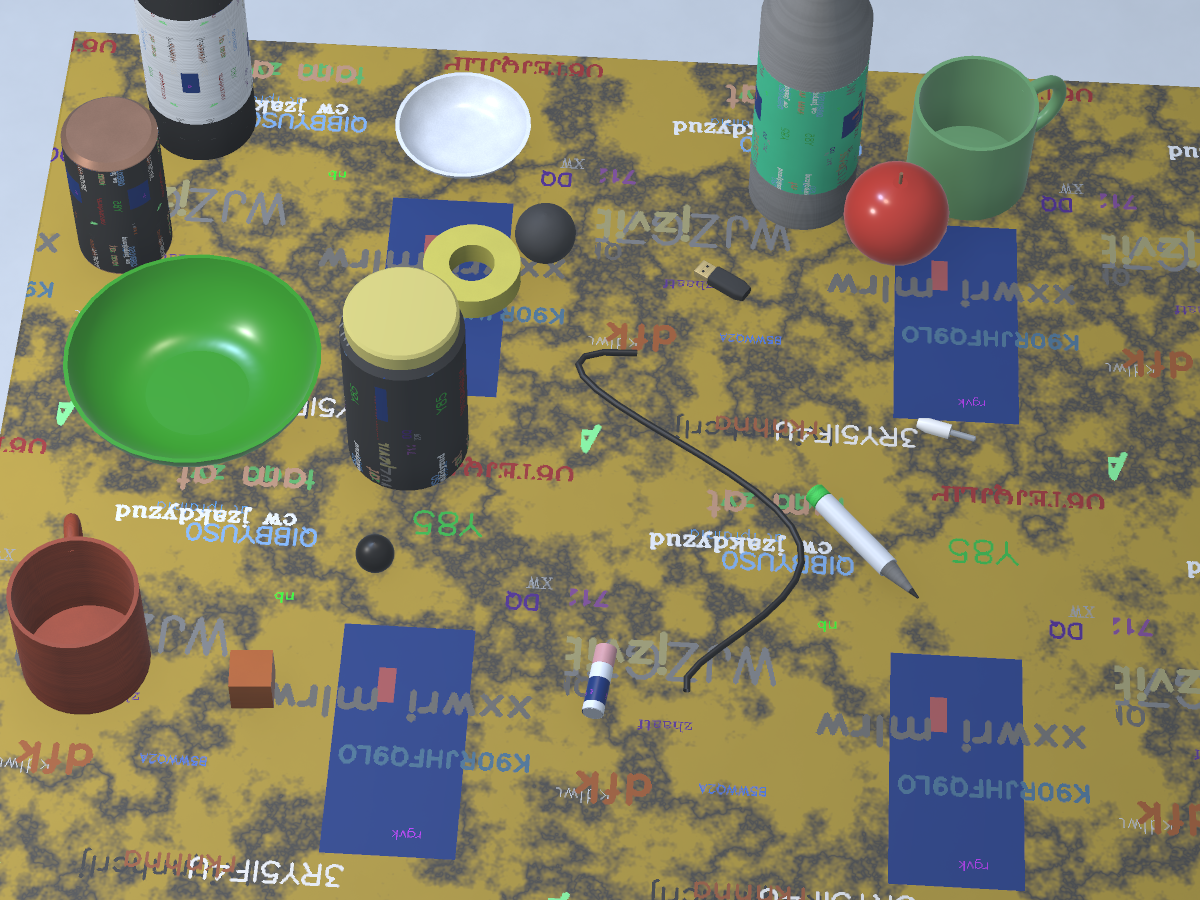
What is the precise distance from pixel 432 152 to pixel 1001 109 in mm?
410

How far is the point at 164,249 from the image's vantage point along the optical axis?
251.9cm

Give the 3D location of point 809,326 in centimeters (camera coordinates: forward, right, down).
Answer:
(250.0, 14.6, -8.6)

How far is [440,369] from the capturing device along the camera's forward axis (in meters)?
2.312

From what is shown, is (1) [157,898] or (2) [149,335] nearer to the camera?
(1) [157,898]

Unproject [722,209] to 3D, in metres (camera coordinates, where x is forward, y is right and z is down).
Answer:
(2.558, 0.087, -0.172)

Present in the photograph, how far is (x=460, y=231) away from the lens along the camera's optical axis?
2.520 meters

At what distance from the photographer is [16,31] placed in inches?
141.02

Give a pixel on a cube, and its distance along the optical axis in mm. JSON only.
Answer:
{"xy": [251, 679], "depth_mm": 2300}

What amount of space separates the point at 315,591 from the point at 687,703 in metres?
0.259

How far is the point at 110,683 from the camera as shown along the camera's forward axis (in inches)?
90.34

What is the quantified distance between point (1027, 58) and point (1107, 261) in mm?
1075

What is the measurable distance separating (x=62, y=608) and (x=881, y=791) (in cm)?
54.8

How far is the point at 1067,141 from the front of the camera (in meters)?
2.597

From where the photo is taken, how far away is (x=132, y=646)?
2287 mm

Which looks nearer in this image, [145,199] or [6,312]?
[145,199]

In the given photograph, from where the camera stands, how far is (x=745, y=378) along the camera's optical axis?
2474 millimetres

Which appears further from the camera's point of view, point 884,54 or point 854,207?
point 884,54

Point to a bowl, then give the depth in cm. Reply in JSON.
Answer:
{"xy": [463, 125], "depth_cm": 259.4}
